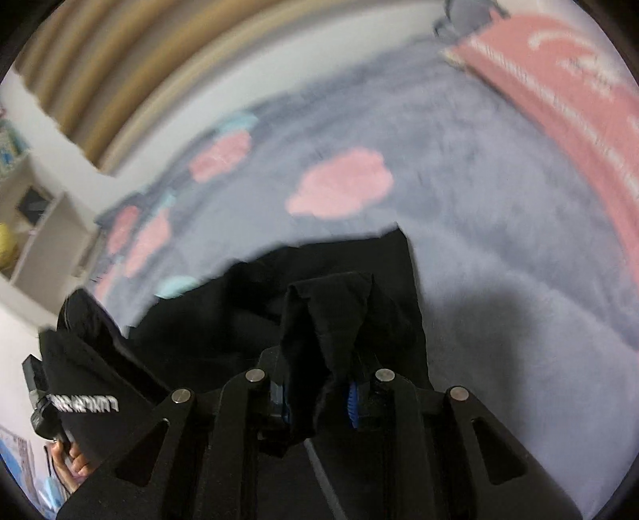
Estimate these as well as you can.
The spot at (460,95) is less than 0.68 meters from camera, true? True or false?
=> True.
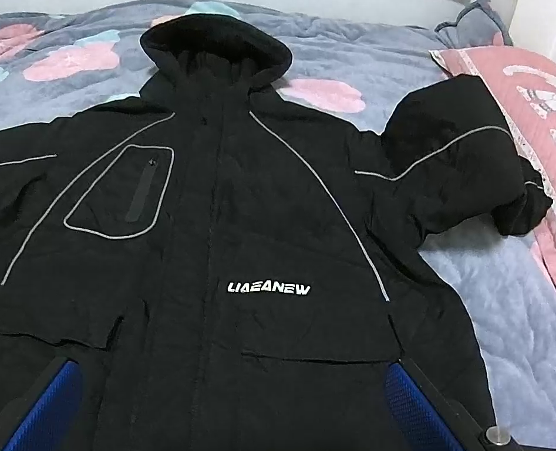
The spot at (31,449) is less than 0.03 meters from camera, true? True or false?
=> False.
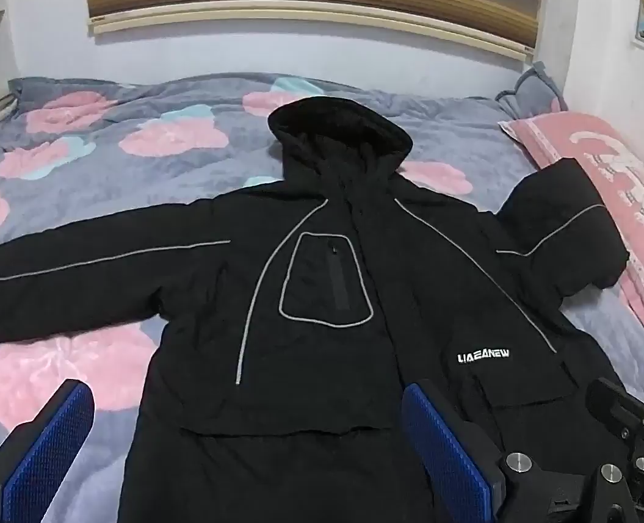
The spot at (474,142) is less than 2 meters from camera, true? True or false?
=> True.
